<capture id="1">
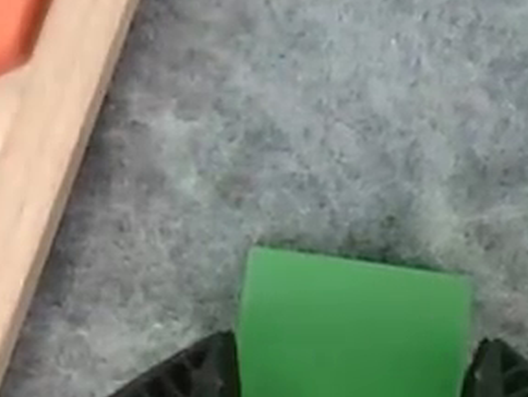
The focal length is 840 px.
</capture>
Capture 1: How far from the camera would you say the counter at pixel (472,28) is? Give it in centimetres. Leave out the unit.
14.1
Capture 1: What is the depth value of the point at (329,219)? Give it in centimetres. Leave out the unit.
14.0
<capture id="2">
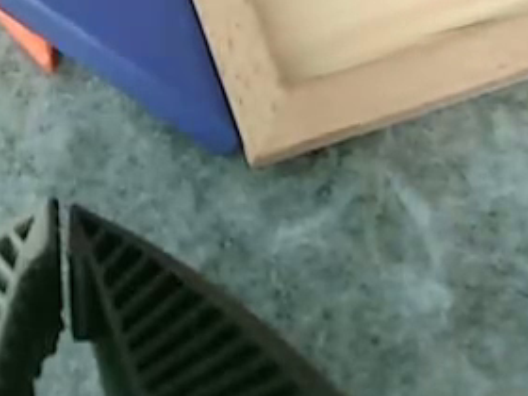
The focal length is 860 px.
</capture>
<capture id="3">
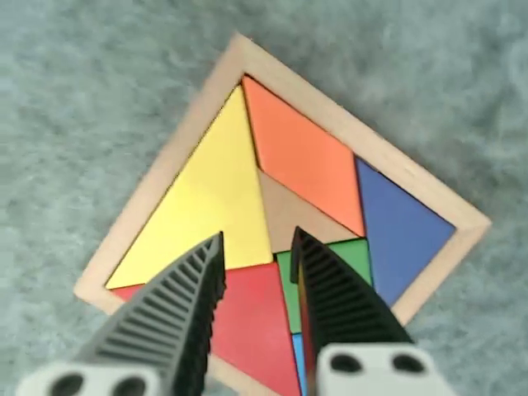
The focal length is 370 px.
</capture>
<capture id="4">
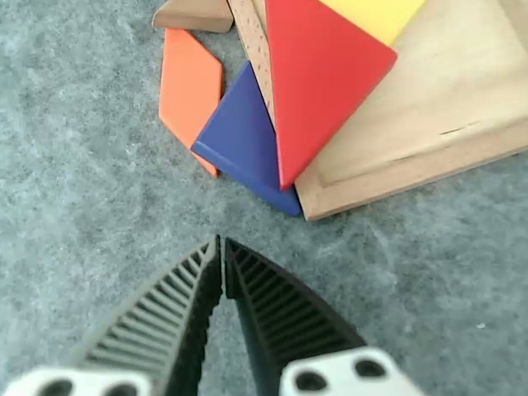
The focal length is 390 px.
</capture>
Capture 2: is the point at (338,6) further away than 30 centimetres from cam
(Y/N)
N.
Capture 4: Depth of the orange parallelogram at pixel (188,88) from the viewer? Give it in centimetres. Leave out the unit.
14.8
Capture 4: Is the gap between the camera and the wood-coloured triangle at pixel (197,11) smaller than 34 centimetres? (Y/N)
Y.
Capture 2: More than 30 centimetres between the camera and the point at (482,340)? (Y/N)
N.
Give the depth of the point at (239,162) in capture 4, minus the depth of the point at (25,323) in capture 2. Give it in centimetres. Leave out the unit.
3.0
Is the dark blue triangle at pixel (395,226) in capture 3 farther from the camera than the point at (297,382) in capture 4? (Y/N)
Y.
